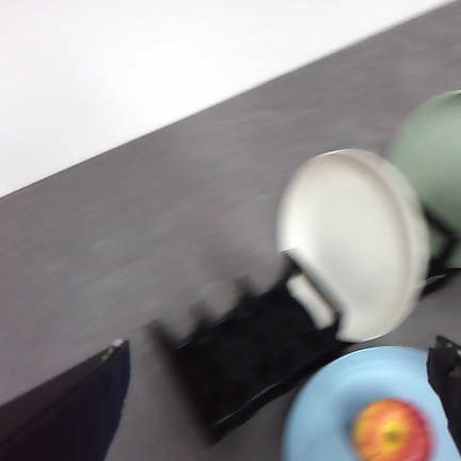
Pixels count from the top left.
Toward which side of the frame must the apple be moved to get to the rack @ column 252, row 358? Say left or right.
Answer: left
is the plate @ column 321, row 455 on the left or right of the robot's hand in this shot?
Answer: right
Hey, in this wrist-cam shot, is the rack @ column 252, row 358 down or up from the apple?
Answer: up
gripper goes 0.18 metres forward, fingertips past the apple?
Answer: No
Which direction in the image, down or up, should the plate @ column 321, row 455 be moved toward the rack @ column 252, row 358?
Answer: up
